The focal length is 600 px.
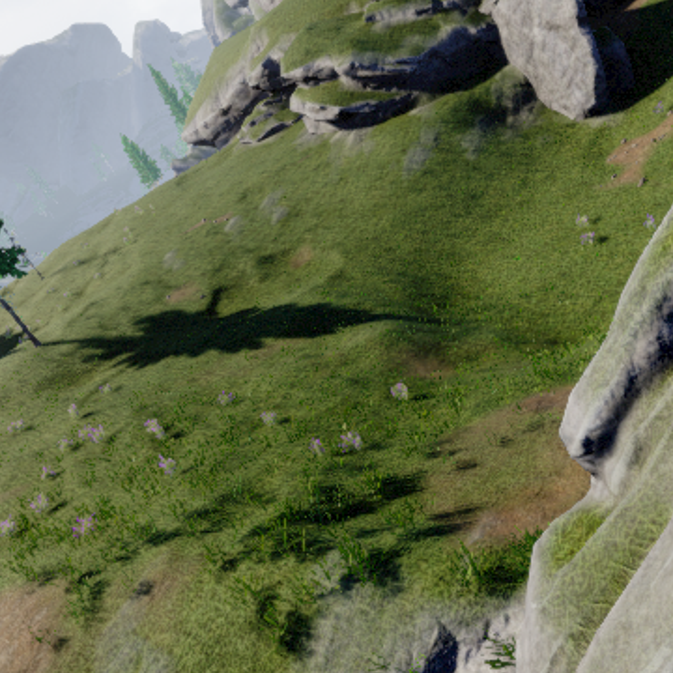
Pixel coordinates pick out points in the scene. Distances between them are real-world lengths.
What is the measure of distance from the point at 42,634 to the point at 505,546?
1031cm

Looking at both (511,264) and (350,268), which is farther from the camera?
(350,268)

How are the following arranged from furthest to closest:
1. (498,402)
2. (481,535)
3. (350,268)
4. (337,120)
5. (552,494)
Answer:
(337,120) → (350,268) → (498,402) → (552,494) → (481,535)

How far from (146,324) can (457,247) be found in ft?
57.0

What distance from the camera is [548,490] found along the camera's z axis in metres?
12.4

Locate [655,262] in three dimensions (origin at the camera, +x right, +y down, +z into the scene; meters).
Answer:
(2.51, -0.61, 4.82)

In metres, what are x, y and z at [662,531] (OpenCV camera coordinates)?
(2.45, 1.44, 4.84)

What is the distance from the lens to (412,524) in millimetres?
12387

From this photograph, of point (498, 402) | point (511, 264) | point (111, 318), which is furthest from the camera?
point (111, 318)

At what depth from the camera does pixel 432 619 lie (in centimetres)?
976

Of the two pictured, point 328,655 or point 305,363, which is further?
point 305,363

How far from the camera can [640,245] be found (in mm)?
23747

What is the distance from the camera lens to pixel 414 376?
21375mm

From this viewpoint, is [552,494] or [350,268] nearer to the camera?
[552,494]

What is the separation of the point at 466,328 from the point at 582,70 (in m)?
16.7

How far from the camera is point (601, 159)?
29.6m

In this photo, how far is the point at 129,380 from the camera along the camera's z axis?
2826 cm

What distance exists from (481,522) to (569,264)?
16470 mm

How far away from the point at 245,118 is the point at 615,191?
34.2 meters

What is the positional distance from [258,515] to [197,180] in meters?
39.9

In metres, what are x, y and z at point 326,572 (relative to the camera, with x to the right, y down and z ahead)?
(-0.21, 4.10, 11.08)

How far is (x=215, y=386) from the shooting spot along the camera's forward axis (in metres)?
24.4

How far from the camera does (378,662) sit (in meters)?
9.82
